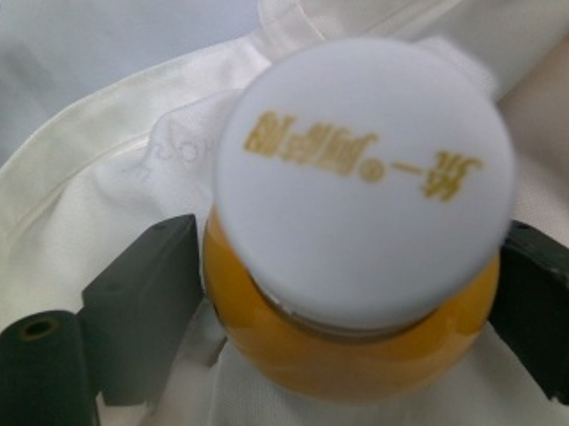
Input: Which would the camera see as farther away: the orange bottle seen at (352,347) or the spot at (9,45)? Reply in plain English.
Output: Of the orange bottle seen at (352,347) and the spot at (9,45), the camera is farther from the spot at (9,45).
Input: Say the depth of the spot at (258,61). (Unit: cm) Reply in plain English.
Output: The z-distance from the camera to the spot at (258,61) is 18.4 cm.
Input: How far apart are the spot at (4,187) and the orange bottle seen at (352,347) in real space, point to point (cm)? Reply in plain English.
Output: A straight line from the spot at (4,187) to the orange bottle seen at (352,347) would be 13.5 cm long.
Input: please estimate depth for the spot at (178,329)
(Unit: cm) Reply in plain English.
Output: The spot at (178,329) appears at a camera distance of 8.4 cm.
